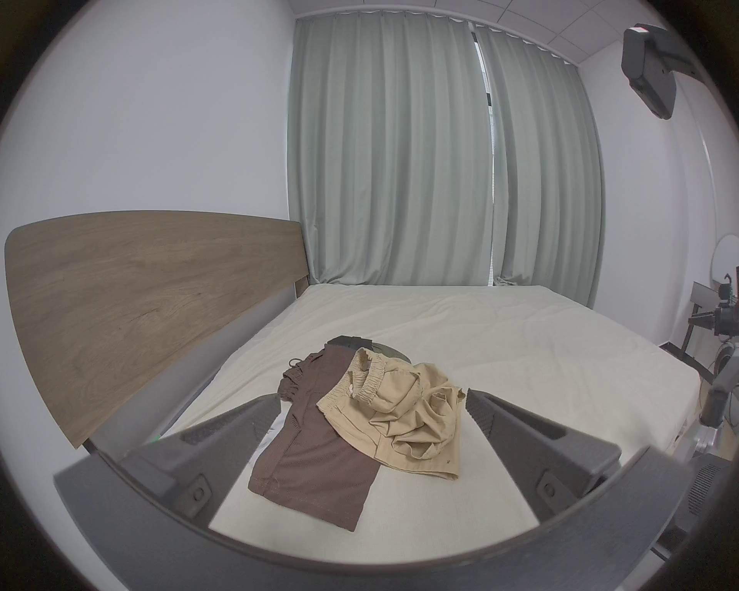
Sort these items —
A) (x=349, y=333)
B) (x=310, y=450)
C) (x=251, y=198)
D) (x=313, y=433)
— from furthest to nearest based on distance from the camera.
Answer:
1. (x=251, y=198)
2. (x=349, y=333)
3. (x=313, y=433)
4. (x=310, y=450)

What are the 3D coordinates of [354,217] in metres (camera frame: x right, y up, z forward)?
(-0.106, 0.552, 1.340)

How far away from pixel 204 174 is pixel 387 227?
1122mm

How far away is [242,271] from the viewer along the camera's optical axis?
2.340 feet

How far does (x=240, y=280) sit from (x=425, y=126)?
153.0 cm

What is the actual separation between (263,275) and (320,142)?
1.032 m

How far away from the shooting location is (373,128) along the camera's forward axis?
115.2 cm

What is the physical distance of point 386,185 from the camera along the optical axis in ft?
4.146

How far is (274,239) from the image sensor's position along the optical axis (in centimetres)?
98.5

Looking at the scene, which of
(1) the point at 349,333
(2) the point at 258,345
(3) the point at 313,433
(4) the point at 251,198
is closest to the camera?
(3) the point at 313,433

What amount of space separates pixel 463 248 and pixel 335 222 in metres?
0.971

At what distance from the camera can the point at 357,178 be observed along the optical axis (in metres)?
1.252

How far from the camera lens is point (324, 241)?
1398 millimetres

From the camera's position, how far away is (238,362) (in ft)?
1.748

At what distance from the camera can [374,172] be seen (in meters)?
1.261

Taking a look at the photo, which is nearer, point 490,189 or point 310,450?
point 310,450

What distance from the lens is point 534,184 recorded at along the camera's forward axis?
1.155m

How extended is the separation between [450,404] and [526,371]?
0.326m

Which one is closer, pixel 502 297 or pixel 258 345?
pixel 258 345

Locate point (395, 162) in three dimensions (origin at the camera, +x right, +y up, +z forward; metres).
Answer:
(0.182, 0.937, 1.232)

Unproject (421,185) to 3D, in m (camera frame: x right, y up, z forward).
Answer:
(0.368, 0.780, 1.276)

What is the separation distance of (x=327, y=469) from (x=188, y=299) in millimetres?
555

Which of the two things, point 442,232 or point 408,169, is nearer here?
point 408,169
